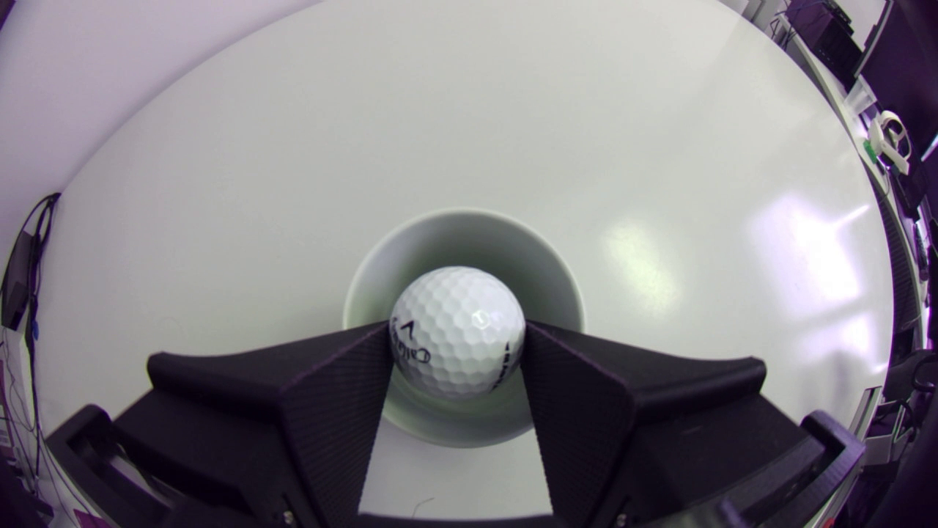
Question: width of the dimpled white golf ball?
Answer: approx. 4.9 centimeters

